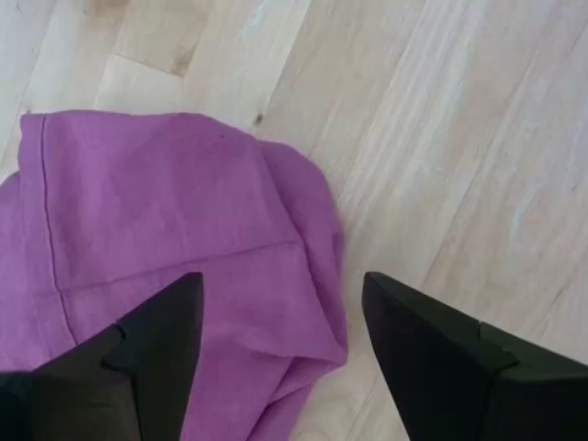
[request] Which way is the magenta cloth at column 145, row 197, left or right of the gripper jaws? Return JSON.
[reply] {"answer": "left"}
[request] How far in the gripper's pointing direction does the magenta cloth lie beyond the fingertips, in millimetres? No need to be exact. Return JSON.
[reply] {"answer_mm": 63}
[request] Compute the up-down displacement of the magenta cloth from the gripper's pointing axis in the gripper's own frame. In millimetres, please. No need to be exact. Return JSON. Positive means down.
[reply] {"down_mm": -9}
